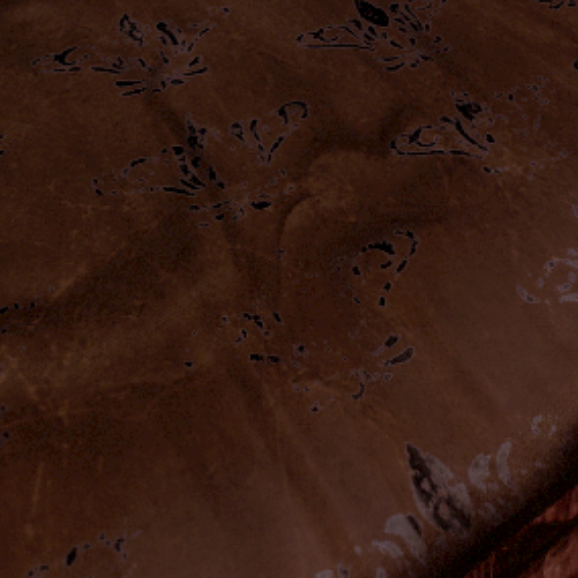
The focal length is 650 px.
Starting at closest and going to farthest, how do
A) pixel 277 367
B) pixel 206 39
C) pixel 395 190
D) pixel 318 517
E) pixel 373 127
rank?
1. pixel 318 517
2. pixel 277 367
3. pixel 395 190
4. pixel 373 127
5. pixel 206 39

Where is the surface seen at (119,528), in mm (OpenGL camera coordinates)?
(-182, -254, -813)

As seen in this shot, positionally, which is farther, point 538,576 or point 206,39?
point 206,39

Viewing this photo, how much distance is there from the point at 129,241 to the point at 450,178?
1.71 feet

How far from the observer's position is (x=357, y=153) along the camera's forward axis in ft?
3.58

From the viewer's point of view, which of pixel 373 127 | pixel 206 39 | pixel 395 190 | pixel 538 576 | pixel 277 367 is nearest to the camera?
pixel 538 576

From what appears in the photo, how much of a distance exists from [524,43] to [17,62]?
99cm

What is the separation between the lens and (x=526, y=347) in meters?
0.90

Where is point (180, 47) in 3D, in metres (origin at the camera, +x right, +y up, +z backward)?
(-0.21, 0.48, -1.24)

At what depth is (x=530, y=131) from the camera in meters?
1.11

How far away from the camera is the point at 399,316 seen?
0.93 metres

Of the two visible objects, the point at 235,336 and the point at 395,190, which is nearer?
the point at 235,336

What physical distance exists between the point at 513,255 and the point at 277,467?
1.51 feet

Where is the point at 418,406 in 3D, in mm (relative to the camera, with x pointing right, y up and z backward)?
(171, -144, -869)

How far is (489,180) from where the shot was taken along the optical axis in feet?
3.46

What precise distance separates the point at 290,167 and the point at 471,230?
315 millimetres

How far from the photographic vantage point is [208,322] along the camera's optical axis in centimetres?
94

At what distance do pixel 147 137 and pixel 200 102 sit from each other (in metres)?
0.12

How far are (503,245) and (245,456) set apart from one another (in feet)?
1.60

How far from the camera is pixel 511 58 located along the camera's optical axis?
3.99ft

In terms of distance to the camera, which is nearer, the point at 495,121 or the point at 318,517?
the point at 318,517

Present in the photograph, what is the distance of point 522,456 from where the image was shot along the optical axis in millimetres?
832

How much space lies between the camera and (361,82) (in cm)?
118
